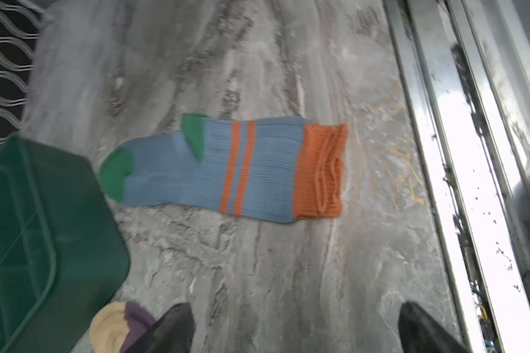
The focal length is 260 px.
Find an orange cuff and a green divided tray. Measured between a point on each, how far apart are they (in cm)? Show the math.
Orange cuff: at (319, 166), depth ~ 23.2 cm
Green divided tray: at (50, 286), depth ~ 23.6 cm
Offset in the image plane ~ 26.9 cm
Depth offset = 23.6 - 23.2 = 0.4 cm
Distance = sqrt(offset in the image plane**2 + depth offset**2) = sqrt(26.9**2 + 0.4**2) = 26.9 cm
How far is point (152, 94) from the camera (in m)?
0.370
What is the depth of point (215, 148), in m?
0.284
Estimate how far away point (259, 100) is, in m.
0.290
